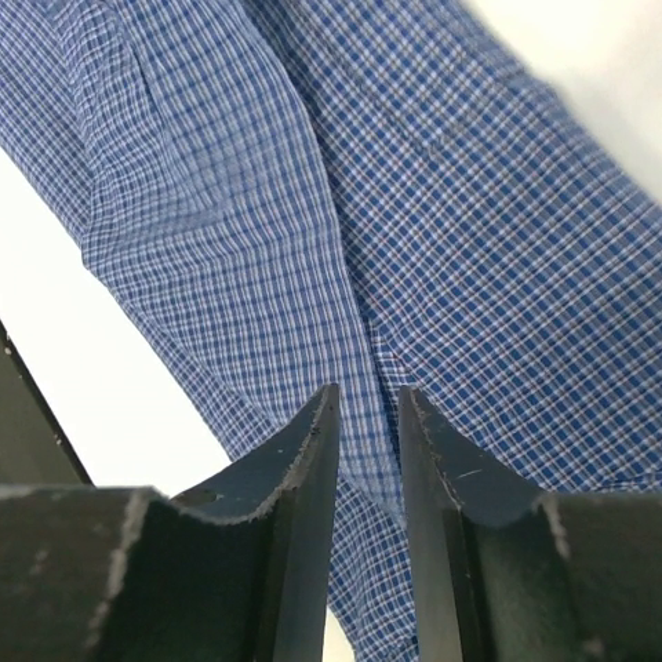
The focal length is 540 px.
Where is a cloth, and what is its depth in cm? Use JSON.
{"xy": [316, 192], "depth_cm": 25.6}
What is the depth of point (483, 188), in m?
0.236
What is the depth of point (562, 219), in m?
0.227
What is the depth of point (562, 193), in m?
0.226
